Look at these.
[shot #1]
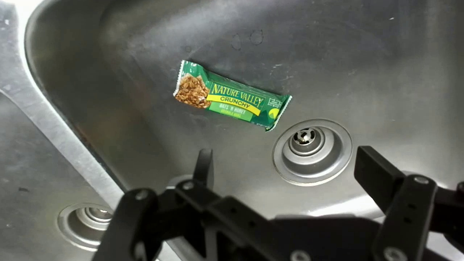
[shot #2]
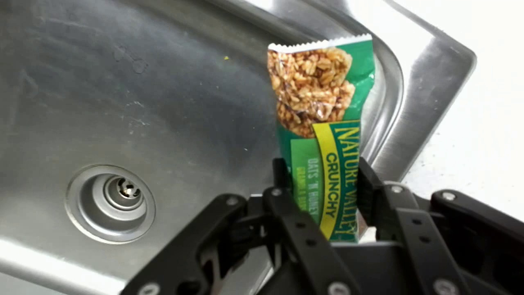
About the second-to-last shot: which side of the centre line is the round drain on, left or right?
Right.

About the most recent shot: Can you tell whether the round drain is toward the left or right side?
Left.

